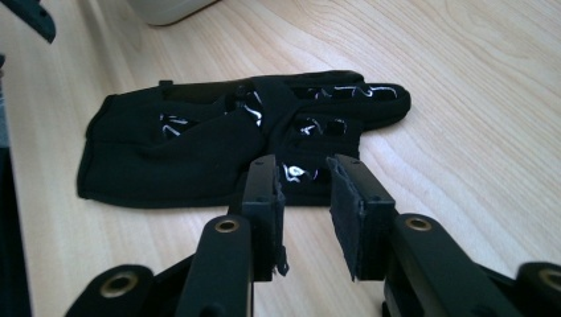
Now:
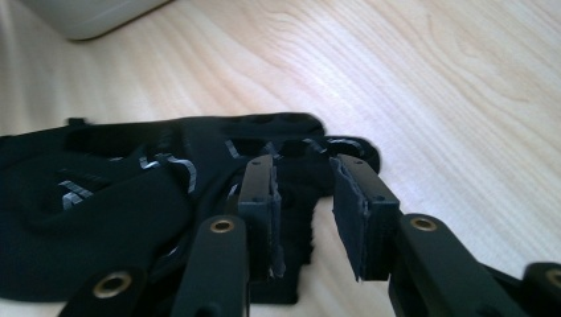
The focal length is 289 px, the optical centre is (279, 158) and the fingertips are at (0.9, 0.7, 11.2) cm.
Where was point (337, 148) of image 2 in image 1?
[376, 91]
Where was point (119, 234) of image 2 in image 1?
[209, 157]
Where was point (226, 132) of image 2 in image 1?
[289, 84]
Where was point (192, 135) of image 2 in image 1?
[262, 87]
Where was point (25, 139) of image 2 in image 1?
[129, 96]
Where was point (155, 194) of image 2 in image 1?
[236, 129]
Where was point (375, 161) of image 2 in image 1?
[407, 100]
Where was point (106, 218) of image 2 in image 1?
[199, 146]
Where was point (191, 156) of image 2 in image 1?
[262, 101]
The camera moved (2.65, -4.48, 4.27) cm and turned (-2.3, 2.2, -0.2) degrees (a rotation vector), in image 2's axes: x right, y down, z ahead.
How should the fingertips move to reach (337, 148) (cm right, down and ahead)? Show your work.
Match in image 1: (376, 91)
Lens distortion: small
With the camera's turn undone = (376, 91) rotated by (2.3, -2.2, 0.2) degrees = (365, 80)
Disparity in y = 80 - 148 = -68 px
Pixels from centre = 80 - 158 = -78 px
Depth = (focal length × move down - pixels from centre × move ahead) / disparity = (289 × (-4.48) - (-78) × 4.27) / (-68) = (-1294.72 - (-333.06)) / (-68) = -961.66 / (-68) = 14.1 cm
Right of the camera = (x - centre x) × depth / focal length = (337 - 279) × 14.1 / 289 = 2.8 cm
Down from the camera = (y - centre y) × depth / focal length = (148 - 158) × 14.1 / 289 = -0.5 cm
From the fingertips = (right, down, depth) - fingertips = (2.8, -0.5, 14.1) - (0.9, 0.7, 11.2) = (1.9, -1.2, 2.9) cm
Between the fingers? no
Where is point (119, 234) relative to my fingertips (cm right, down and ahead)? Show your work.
Match in image 1: (209, 157)
Lens distortion: small
With the camera's turn undone = (209, 157) rotated by (2.3, -2.2, 0.2) degrees = (197, 145)
Disparity in y = 145 - 234 = -89 px
Pixels from centre = 145 - 158 = -13 px
Depth = (focal length × move down - pixels from centre × move ahead) / disparity = (289 × (-4.48) - (-13) × 4.27) / (-89) = (-1294.72 - (-55.51)) / (-89) = -1239.21 / (-89) = 13.9 cm
Right of the camera = (x - centre x) × depth / focal length = (119 - 279) × 13.9 / 289 = -7.7 cm
Down from the camera = (y - centre y) × depth / focal length = (234 - 158) × 13.9 / 289 = 3.7 cm
From the fingertips = (right, down, depth) - fingertips = (-7.7, 3.7, 13.9) - (0.9, 0.7, 11.2) = (-8.6, 3.0, 2.7) cm
Between the fingers? no
